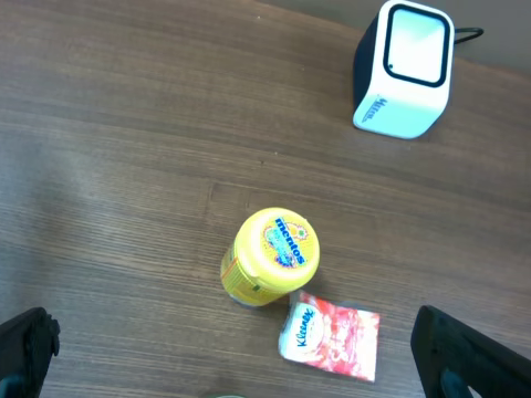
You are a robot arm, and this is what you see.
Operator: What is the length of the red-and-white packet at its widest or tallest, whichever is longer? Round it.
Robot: 7 cm
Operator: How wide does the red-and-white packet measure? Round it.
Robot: 5 cm
